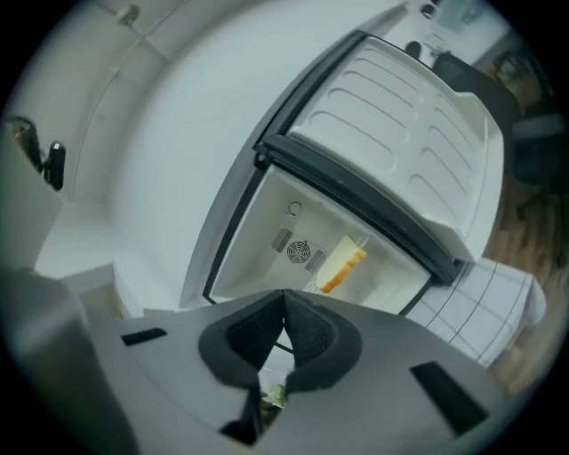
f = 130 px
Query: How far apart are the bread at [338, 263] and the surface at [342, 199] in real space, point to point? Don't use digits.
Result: One hundred fifty millimetres
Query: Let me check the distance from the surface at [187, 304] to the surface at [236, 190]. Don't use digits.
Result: Seven hundred ninety-six millimetres
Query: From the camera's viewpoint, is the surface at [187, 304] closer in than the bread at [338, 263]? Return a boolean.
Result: False
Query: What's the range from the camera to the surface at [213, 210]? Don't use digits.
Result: Five hundred fifty-three millimetres
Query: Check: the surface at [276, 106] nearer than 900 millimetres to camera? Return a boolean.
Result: True
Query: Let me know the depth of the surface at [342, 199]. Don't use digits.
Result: One hundred seventy-seven millimetres
